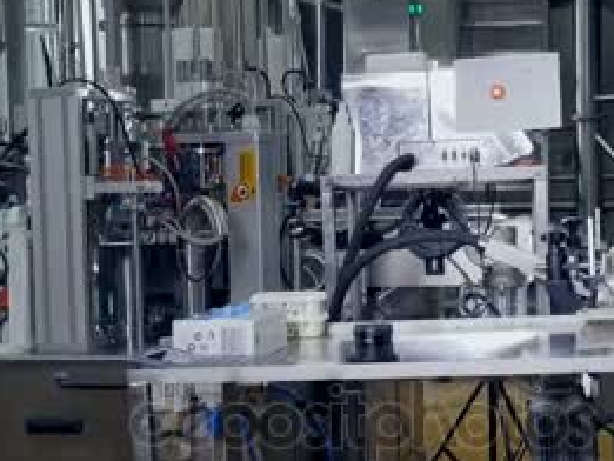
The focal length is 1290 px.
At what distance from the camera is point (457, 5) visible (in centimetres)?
602

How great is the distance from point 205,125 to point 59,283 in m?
0.65

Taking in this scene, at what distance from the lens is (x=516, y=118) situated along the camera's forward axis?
2.45 m

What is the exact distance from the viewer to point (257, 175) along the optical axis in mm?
2573

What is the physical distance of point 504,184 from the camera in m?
2.99

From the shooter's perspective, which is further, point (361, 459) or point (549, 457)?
point (361, 459)

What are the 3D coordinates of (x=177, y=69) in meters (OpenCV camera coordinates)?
(-0.32, -0.40, 3.26)

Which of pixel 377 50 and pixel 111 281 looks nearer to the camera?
pixel 111 281

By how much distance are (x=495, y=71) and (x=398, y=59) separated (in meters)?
0.53

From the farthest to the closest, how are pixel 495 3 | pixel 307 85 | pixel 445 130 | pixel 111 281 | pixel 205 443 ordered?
pixel 495 3 → pixel 307 85 → pixel 445 130 → pixel 111 281 → pixel 205 443

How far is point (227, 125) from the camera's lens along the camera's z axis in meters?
2.79

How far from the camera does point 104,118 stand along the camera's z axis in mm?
2297

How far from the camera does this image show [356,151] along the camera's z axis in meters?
2.98

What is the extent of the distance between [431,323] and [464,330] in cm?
8

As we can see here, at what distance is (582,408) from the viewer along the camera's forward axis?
5.73 ft

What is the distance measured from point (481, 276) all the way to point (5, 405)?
109 centimetres

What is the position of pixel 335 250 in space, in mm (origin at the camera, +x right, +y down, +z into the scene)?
(64, 45, 2889)

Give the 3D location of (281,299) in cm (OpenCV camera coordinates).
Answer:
(-4, 11, 197)

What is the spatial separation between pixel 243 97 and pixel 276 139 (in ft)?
0.64

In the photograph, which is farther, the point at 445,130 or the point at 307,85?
the point at 307,85

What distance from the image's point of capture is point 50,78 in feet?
10.0

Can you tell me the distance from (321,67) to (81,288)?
2.95 m

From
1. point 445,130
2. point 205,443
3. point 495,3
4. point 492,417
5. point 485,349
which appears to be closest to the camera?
point 485,349
